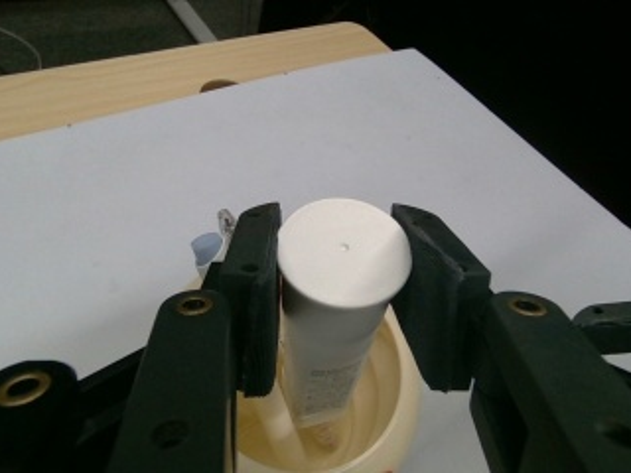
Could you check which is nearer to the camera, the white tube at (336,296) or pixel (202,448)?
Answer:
Looking at the white tube at (336,296) and pixel (202,448), the camera sits closer to pixel (202,448).
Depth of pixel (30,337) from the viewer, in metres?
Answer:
In this image, the depth of pixel (30,337) is roughly 0.219 metres.
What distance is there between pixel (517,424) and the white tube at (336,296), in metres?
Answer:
From pixel (517,424) to the white tube at (336,296) it is 0.039 metres.
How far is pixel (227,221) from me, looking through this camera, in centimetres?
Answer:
The range from the camera to pixel (227,221) is 14.1 centimetres.
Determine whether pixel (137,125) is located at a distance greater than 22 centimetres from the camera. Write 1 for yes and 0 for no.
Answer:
1
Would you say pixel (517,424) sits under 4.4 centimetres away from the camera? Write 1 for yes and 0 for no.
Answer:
0
